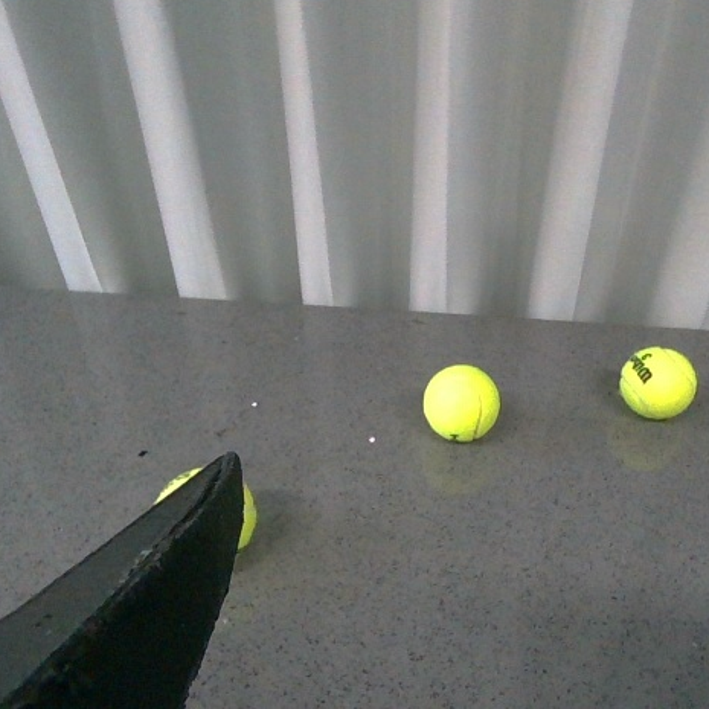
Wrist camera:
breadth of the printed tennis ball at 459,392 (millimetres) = 65
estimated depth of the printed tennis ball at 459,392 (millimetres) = 516
